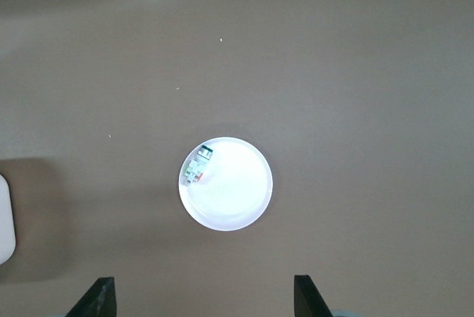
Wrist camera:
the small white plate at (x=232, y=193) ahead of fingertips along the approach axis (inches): 18
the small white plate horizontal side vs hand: right
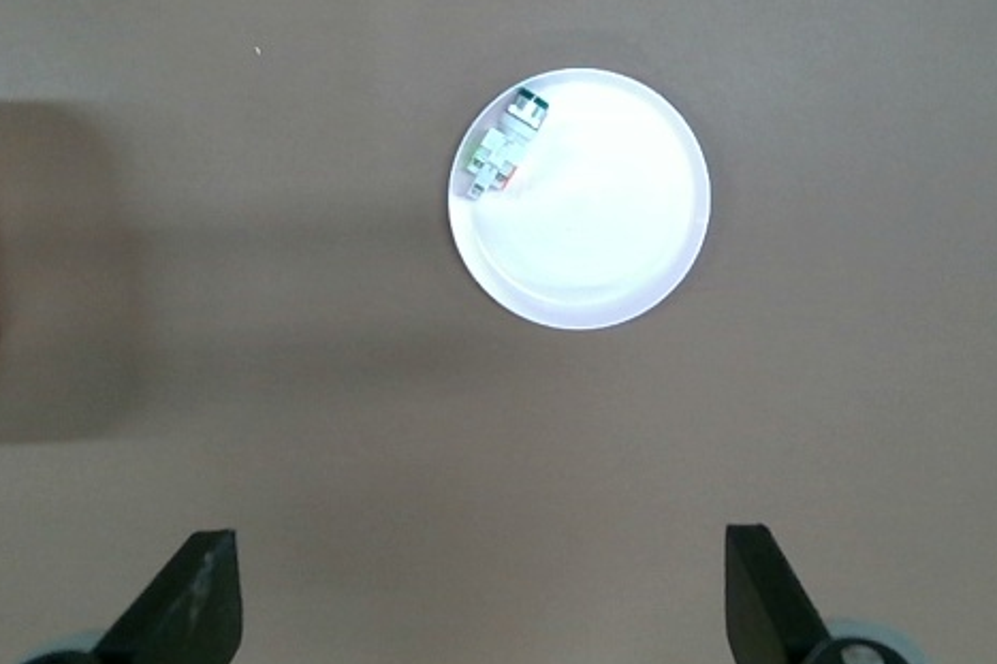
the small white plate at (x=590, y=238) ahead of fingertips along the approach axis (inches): 17
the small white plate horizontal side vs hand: right
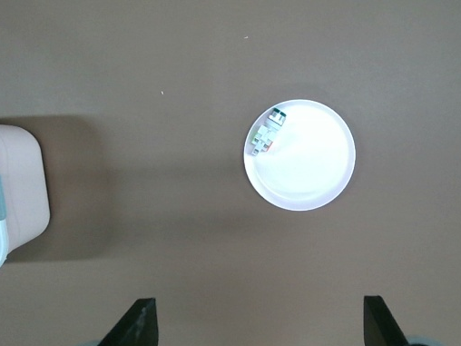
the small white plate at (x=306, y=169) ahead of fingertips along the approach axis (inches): 17
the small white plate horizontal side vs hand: right
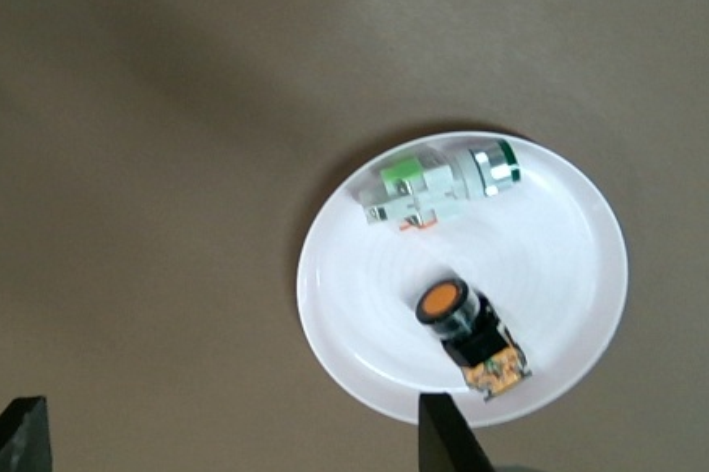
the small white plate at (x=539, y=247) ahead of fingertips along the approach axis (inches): 8
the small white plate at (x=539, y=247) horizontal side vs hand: right
